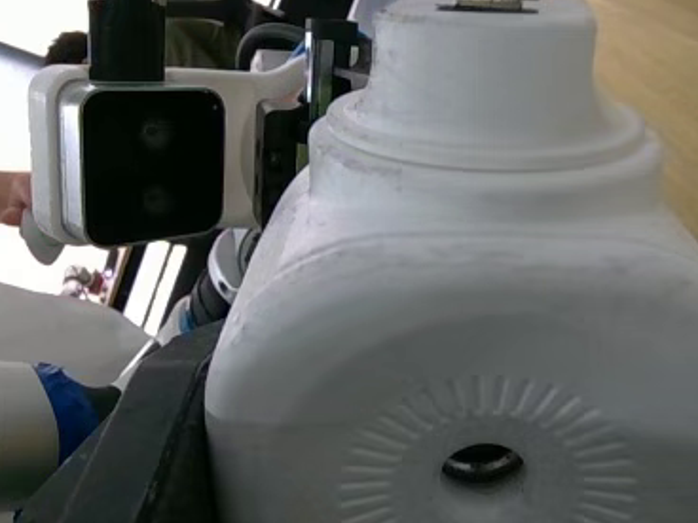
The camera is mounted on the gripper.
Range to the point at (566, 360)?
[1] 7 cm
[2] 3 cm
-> 1
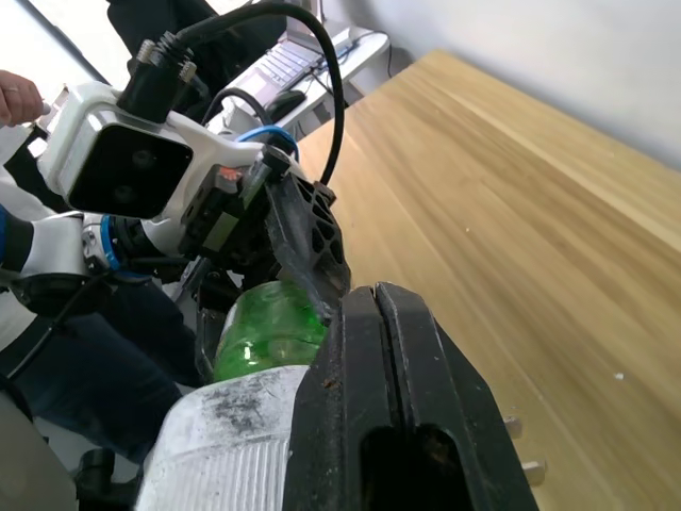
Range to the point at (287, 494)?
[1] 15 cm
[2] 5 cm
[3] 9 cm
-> 2
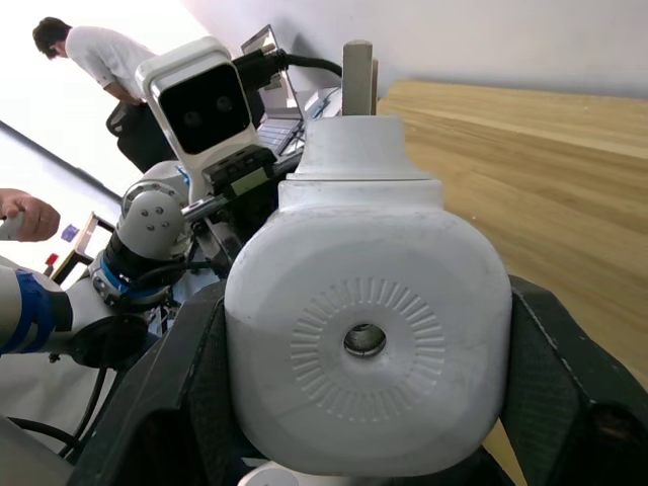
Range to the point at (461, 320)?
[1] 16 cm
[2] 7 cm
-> 2
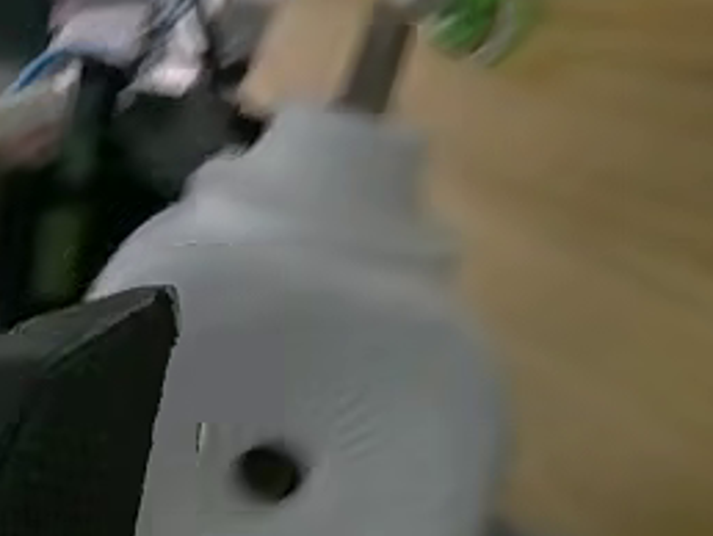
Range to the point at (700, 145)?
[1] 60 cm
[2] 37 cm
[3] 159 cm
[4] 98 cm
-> 2
